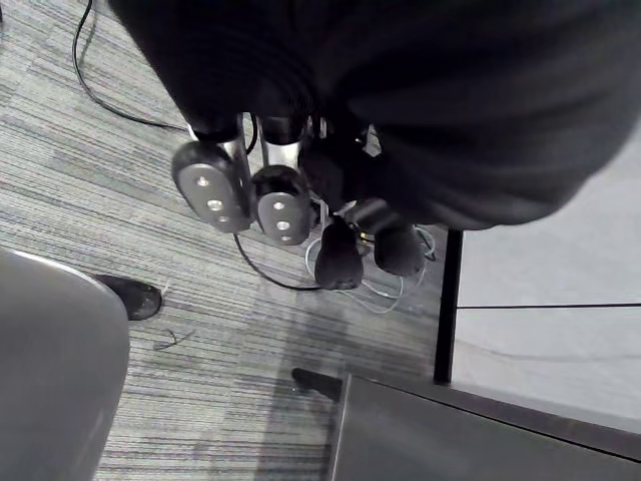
Along the camera's viewing axis, the point at 57,357 is 3 inches out.
The point at 542,132 lies at roughly 2 inches from the camera.
Looking at the point at 220,26 and the point at 507,297, the camera sits closer to the point at 220,26.
The camera sees the point at 204,325 at a depth of 22 inches.
In camera coordinates, the point at 277,456 has a depth of 23 inches.
The depth of the point at 32,47 is 19 inches.
